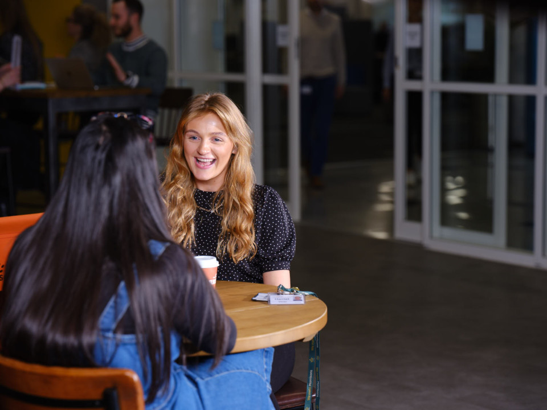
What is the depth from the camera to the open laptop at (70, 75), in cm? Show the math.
Edge pixels: (46, 59), (93, 89)
Physical span across the view ≈ 40.7 cm
Apparent span = √((93 - 46)² + (89 - 59)²) = 56 px
Focal length ≈ 760 px
Distance = focal length × physical span / apparent span = 760 × 40.7 / 56 = 552.4 cm
